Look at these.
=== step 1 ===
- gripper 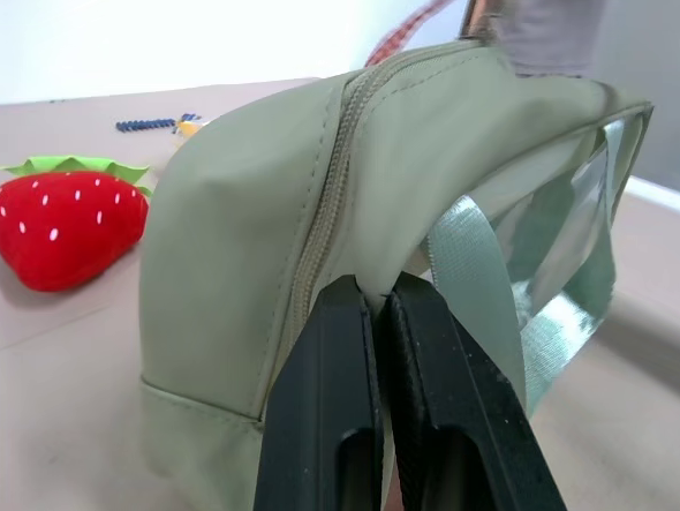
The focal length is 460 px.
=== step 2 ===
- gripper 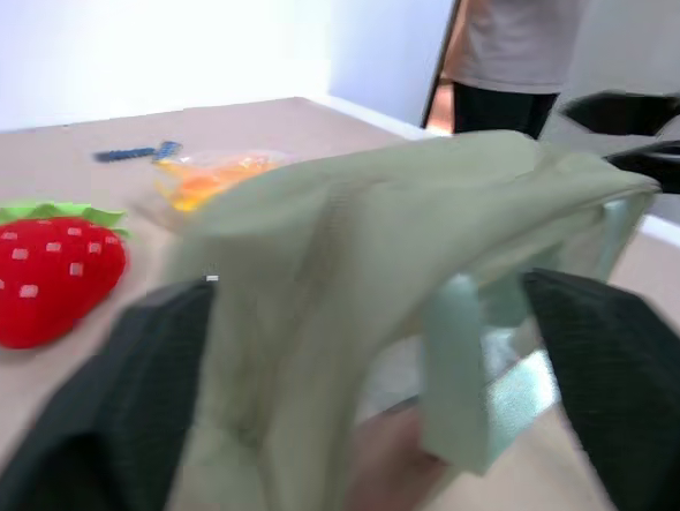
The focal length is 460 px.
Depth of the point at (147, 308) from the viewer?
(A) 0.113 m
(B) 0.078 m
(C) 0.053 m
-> B
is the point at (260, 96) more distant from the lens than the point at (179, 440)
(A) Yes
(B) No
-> A
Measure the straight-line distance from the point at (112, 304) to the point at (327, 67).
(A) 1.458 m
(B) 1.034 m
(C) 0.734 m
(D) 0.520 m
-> C
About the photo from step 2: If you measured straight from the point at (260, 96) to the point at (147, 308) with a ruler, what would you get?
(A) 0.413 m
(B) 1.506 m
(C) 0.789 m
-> C
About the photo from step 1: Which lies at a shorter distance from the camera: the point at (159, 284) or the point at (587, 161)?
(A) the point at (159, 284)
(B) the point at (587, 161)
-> A
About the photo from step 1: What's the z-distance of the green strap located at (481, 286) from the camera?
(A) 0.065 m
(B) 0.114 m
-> B
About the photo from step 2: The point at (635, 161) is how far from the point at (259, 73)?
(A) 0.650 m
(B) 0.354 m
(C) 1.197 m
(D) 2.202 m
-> A
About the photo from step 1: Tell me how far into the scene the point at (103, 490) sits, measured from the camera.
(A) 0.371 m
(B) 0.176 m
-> B
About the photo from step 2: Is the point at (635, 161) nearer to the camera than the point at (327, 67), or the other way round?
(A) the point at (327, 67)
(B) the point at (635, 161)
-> B
